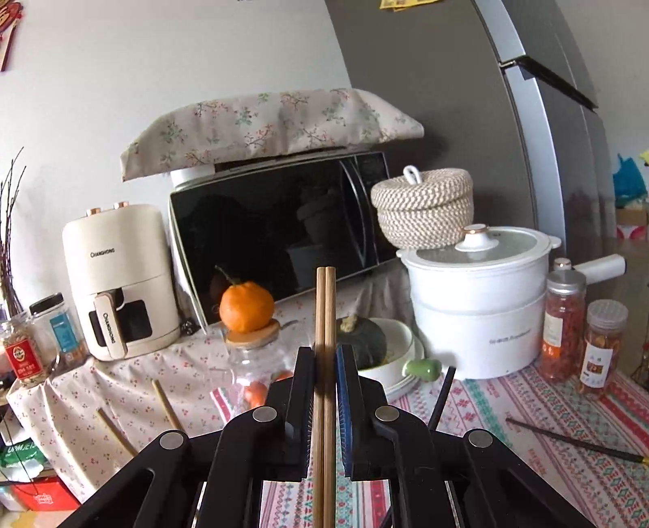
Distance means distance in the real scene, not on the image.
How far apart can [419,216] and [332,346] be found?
34.3cm

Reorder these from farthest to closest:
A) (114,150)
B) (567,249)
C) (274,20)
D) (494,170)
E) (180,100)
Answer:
(274,20), (180,100), (114,150), (494,170), (567,249)

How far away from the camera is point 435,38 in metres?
0.54

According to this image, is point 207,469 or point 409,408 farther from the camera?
point 409,408

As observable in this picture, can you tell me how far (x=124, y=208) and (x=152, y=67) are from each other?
0.56 meters

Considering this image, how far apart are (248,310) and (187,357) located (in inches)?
9.28

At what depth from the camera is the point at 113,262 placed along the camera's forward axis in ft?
1.50

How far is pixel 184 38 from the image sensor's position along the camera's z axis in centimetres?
66.5

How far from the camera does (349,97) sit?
555mm

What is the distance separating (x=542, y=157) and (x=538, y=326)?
361mm

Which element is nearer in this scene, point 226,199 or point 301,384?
point 301,384

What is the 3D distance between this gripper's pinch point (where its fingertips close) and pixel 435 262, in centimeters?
28.9

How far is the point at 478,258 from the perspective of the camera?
36.0 centimetres

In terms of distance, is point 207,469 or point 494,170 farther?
point 494,170

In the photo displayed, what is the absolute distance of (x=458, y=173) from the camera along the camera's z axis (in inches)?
16.57

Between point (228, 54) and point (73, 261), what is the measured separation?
776 millimetres

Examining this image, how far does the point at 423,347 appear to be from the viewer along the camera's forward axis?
0.43 meters

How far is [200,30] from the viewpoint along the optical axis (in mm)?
683

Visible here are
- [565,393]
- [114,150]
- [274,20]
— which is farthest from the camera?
[274,20]

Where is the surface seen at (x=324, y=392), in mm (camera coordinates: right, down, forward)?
(0, 45, 107)

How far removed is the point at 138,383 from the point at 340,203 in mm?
554

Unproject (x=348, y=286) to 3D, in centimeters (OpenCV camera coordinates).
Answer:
(5.2, 3.0, 67.2)

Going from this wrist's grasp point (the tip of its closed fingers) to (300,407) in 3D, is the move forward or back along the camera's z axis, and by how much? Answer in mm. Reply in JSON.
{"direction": "back", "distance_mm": 52}

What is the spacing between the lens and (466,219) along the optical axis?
41.8cm

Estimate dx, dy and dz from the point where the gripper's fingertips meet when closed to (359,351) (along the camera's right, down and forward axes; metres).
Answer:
(0.044, 0.067, 0.256)

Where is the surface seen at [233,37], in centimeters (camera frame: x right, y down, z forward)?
(-31.0, -78.8, 73.4)

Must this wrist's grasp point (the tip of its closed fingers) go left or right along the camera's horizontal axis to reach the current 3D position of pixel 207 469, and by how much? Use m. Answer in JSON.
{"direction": "left", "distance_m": 0.032}
